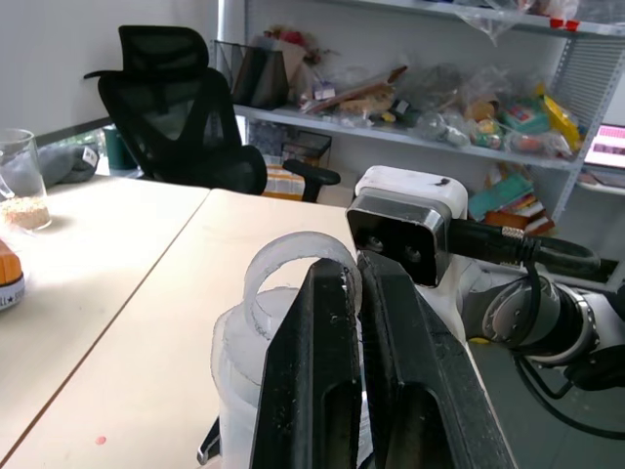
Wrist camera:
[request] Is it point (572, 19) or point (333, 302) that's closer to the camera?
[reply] Point (333, 302).
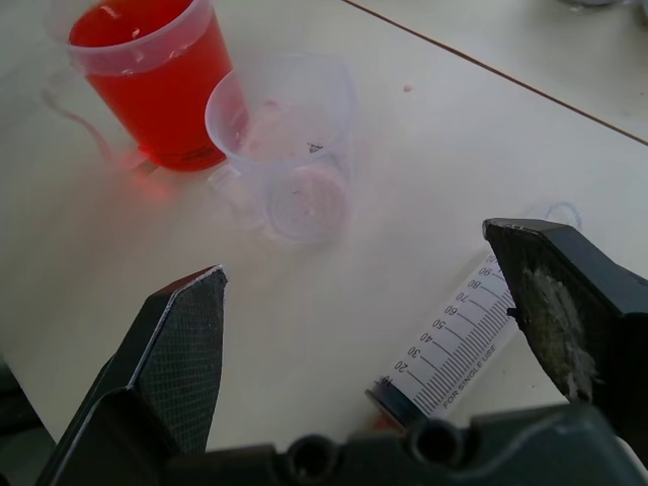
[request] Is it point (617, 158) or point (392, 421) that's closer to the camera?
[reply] Point (392, 421).
